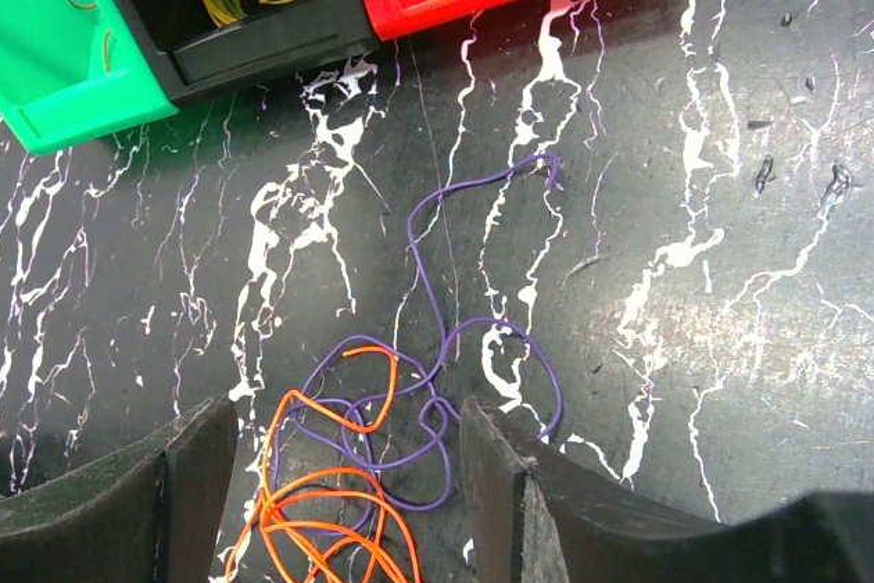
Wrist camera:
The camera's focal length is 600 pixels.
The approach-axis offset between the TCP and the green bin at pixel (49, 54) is 11.7 inches.
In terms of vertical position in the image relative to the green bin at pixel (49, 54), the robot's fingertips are further down.
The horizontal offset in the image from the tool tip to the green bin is 7.6 inches left.
